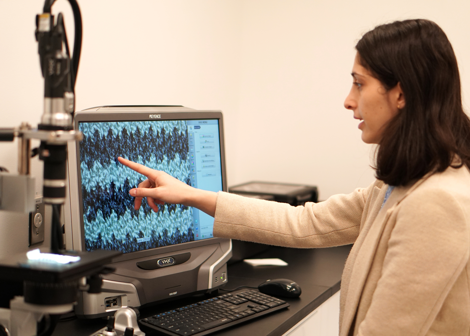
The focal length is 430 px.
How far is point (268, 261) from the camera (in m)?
1.68
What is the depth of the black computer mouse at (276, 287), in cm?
127.7
